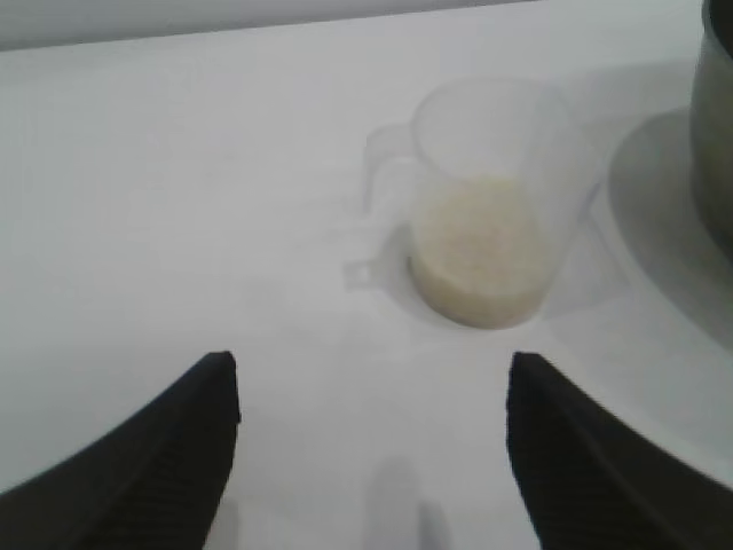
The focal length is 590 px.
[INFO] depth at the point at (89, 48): 392 mm
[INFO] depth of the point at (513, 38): 426 mm
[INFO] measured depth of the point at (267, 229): 283 mm
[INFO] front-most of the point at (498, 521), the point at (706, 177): the point at (498, 521)
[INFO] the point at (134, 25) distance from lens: 404 mm
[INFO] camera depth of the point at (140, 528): 75 mm
